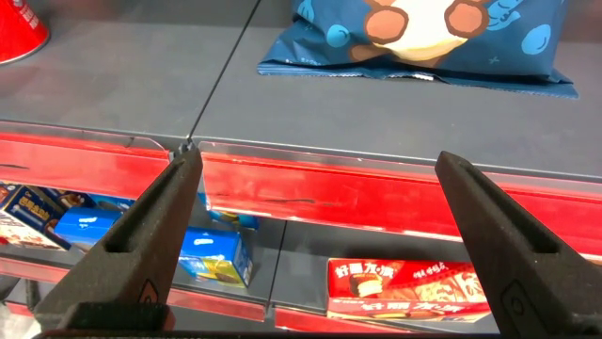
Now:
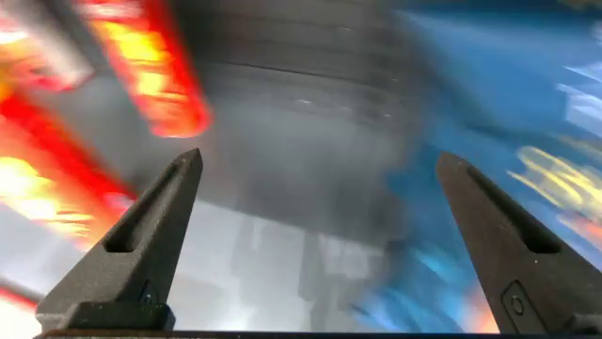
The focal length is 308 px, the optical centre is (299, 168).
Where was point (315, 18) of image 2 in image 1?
out of view
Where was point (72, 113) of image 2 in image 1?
out of view
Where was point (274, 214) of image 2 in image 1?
[183, 16]
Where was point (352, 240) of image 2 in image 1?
[270, 25]
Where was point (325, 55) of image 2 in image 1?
out of view
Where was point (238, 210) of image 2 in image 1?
[142, 18]
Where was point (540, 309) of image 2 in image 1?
on the gripper
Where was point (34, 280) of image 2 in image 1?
out of view
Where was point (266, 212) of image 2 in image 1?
[175, 16]
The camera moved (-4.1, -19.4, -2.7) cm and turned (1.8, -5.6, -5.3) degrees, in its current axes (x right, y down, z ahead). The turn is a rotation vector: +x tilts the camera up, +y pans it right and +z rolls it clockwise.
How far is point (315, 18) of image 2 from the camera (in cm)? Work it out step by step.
Match in image 1: out of view, so can't triangulate
Estimated depth ≈ 30.9 cm
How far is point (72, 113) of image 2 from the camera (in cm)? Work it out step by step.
Match in image 1: out of view, so can't triangulate
Estimated depth ≈ 44.8 cm
